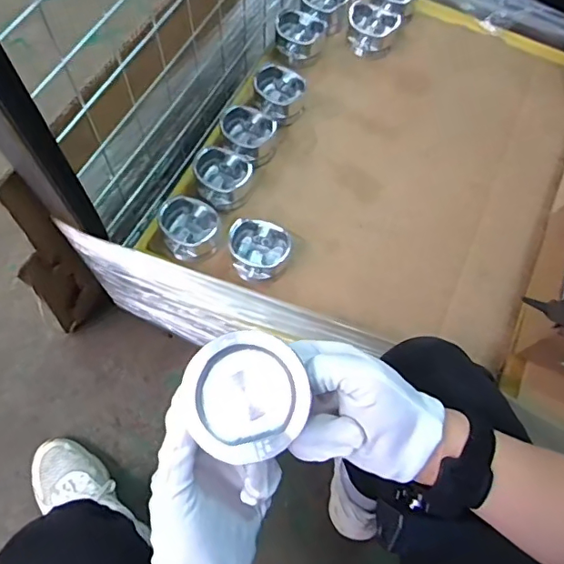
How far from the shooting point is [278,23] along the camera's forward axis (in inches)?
31.55

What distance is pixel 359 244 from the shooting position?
2.280ft

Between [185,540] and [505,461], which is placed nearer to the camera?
[185,540]

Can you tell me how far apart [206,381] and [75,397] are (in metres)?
0.63

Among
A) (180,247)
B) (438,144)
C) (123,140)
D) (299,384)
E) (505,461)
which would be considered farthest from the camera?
(438,144)

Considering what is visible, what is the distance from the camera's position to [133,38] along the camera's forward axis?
53.0 centimetres

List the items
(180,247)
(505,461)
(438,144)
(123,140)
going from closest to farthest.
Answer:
1. (505,461)
2. (123,140)
3. (180,247)
4. (438,144)

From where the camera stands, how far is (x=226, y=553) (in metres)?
0.33

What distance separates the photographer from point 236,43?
2.398 feet

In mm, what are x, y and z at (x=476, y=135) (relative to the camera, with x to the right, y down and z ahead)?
(285, -214, 778)

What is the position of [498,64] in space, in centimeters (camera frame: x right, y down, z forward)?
(34.3, -34.4, 83.7)

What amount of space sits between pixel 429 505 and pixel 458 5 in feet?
2.66

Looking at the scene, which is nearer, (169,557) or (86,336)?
(169,557)

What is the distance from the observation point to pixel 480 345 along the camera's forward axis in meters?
0.66

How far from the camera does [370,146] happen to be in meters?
0.76

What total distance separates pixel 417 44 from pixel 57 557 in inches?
33.08

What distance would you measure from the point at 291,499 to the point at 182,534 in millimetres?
534

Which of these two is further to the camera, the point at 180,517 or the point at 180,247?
the point at 180,247

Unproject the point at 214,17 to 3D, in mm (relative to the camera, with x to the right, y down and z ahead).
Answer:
(-82, -321, 644)

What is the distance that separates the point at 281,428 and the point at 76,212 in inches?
11.71

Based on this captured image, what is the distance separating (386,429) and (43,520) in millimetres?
278

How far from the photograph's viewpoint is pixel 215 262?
0.69 m

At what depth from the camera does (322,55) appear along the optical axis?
2.729 feet
